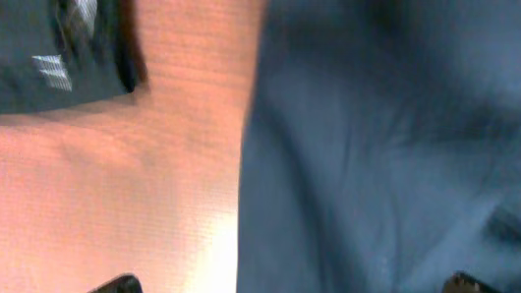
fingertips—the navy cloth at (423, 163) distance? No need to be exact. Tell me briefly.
About 160mm from the navy cloth at (423, 163).
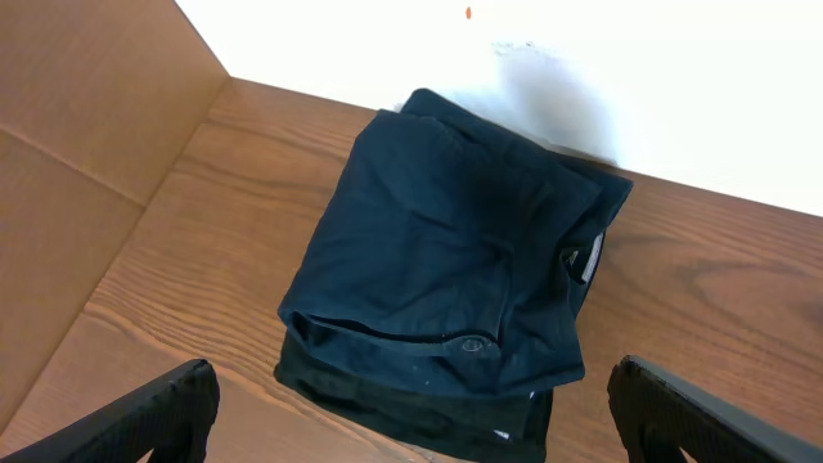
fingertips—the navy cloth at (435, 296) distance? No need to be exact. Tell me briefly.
About 250mm from the navy cloth at (435, 296).
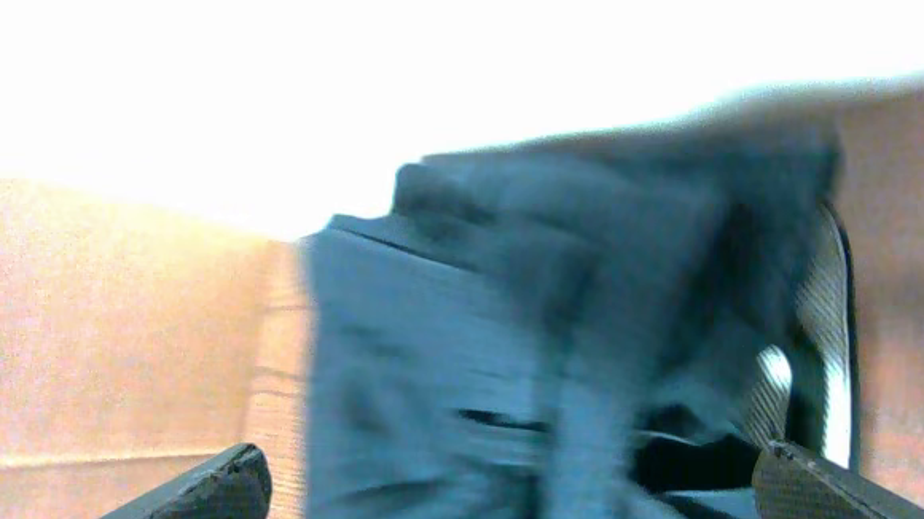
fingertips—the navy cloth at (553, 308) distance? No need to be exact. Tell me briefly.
About 136mm from the navy cloth at (553, 308).
